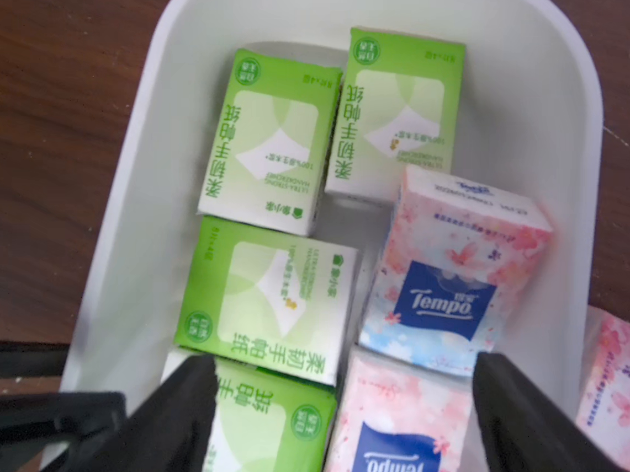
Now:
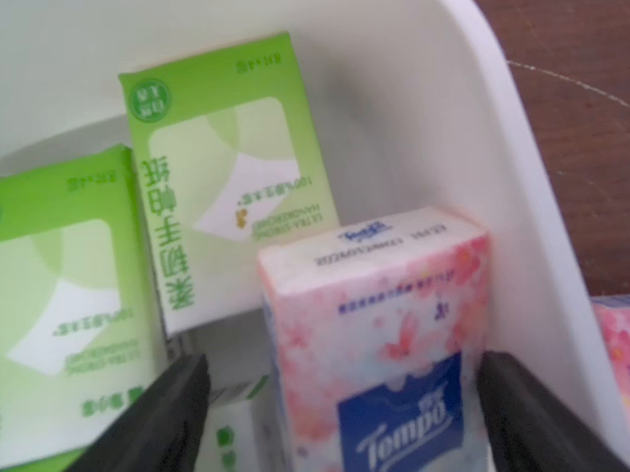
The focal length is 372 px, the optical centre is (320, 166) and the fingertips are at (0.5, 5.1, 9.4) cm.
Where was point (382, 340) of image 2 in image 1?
[451, 246]
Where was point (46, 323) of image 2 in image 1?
[263, 149]
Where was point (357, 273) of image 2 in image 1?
[454, 203]
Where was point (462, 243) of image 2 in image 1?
[529, 227]
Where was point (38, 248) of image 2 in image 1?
[274, 105]
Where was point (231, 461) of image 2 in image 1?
[336, 274]
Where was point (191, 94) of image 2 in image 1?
[392, 57]
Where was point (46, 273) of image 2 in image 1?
[273, 121]
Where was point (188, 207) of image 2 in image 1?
[365, 123]
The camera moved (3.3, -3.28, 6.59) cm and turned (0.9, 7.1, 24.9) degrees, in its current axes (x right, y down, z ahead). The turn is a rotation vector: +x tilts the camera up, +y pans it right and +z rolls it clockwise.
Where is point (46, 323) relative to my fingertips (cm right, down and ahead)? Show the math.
In image 1: (263, 149)
Lens distortion: small
With the camera's turn undone = (263, 149) rotated by (-0.9, -7.1, -24.9) degrees = (215, 191)
Shift in x = 215 − 46 = 169 px
Pixels from centre = 215 − 320 = -105 px
Depth = (focal length × move right − pixels from centre × move ahead) / shift = (372 × 3.3 − (-105) × 6.59) / 169 = (1227.6 − (-691.95)) / 169 = 1919.55 / 169 = 11.4 cm
Right of the camera ≈ -8.5 cm
Down from the camera ≈ 4.5 cm
Offset = (right, down, depth) − fingertips = (-8.5, 4.5, 11.4) − (0.5, 5.1, 9.4) = (-9.0, -0.6, 2.0) cm
Between the fingers? no
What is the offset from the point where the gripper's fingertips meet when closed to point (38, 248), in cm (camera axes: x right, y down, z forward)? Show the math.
In image 1: (274, 105)
Lens distortion: small
With the camera's turn undone = (274, 105) rotated by (-0.9, -7.1, -24.9) degrees = (207, 145)
Shift in x = 207 − 38 = 169 px
Pixels from centre = 207 − 320 = -113 px
Depth = (focal length × move right − pixels from centre × move ahead) / shift = (372 × 3.3 − (-113) × 6.59) / 169 = (1227.6 − (-744.67)) / 169 = 1972.27 / 169 = 11.7 cm
Right of the camera ≈ -8.9 cm
Down from the camera ≈ 2.4 cm
Offset = (right, down, depth) − fingertips = (-8.9, 2.4, 11.7) − (0.5, 5.1, 9.4) = (-9.4, -2.7, 2.3) cm
Between the fingers? no
